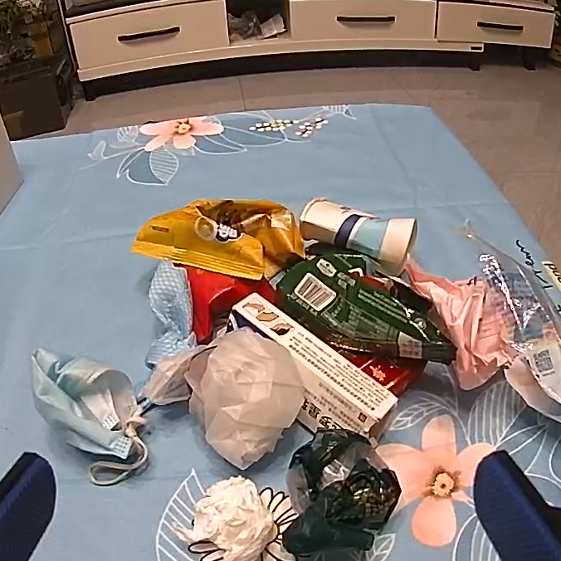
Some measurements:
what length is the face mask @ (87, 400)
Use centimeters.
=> about 9.3 cm
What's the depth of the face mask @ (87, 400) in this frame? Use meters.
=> about 0.311 m
